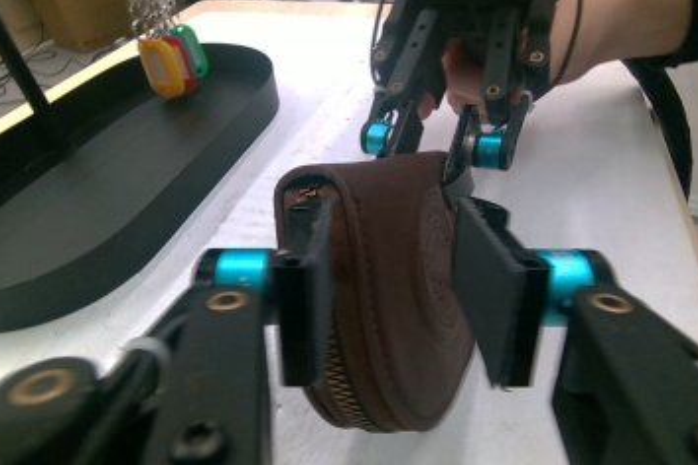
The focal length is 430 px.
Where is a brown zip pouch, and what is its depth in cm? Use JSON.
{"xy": [385, 389], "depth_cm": 11.2}
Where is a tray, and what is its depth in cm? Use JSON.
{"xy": [60, 217], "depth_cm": 27.5}
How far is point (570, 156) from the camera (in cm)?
29.1
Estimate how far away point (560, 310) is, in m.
0.08
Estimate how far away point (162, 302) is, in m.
0.22
